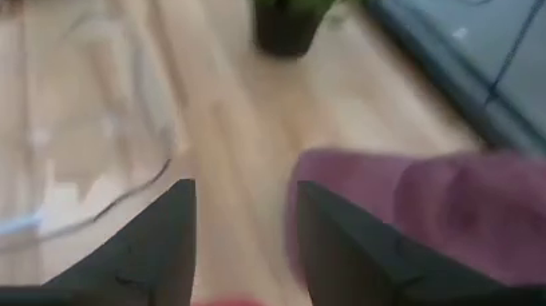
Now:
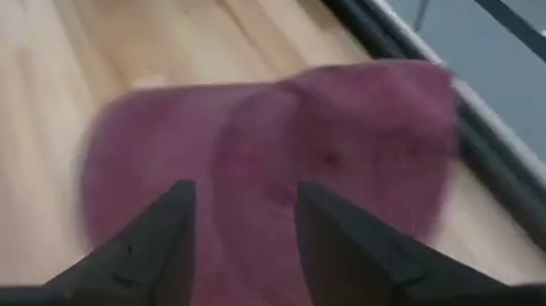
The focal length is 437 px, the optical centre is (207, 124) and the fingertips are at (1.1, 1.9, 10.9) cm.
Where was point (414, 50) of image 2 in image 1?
[527, 154]
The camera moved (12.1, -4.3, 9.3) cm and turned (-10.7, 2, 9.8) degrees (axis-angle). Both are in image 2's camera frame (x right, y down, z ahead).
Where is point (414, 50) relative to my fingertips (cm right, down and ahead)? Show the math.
Same point in image 1: (527, 154)
Lens distortion: small
Corrected for the turn = (527, 154) rotated by (10.7, -2, -9.8) degrees = (503, 19)
Disparity in x = 503 - 414 = 89 px
Pixels from centre = 503 - 207 = 296 px
Depth = (focal length × move right - pixels from centre × move ahead) / disparity = (437 × 12.1 - 296 × 9.3) / 89 = (5287.7 - 2752.8) / 89 = 2534.9 / 89 = 28.5 cm
Right of the camera = (x - centre x) × depth / focal length = (414 - 207) × 28.5 / 437 = 13.5 cm
Down from the camera = (y - centre y) × depth / focal length = (50 - 124) × 28.5 / 437 = -4.8 cm
From the fingertips = (right, down, depth) - fingertips = (13.5, -4.8, 28.5) - (1.1, 1.9, 10.9) = (12.4, -6.7, 17.6) cm
Between the fingers? no
